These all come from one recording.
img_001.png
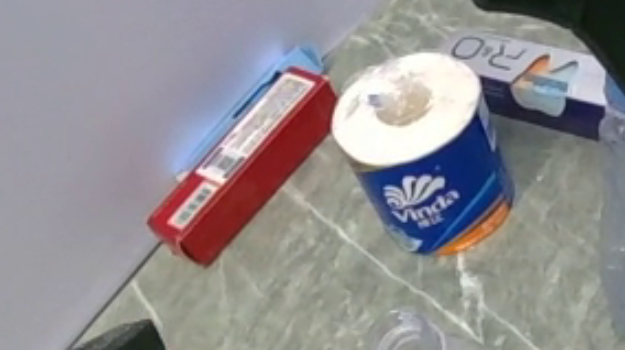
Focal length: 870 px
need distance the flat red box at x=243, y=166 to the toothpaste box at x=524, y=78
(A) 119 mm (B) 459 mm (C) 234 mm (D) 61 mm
C
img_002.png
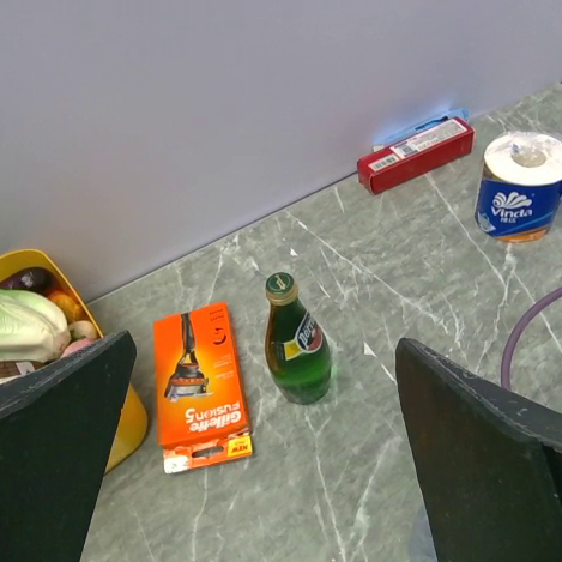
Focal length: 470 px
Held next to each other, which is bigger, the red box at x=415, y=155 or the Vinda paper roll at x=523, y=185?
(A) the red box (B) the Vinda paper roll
A
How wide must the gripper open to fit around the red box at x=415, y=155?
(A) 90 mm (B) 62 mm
B
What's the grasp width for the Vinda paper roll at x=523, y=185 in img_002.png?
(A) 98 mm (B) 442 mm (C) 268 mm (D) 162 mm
A
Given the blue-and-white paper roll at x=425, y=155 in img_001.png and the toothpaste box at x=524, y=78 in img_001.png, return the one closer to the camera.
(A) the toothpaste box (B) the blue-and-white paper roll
B
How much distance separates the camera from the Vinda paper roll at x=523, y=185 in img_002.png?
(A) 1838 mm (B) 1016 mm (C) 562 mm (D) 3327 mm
C
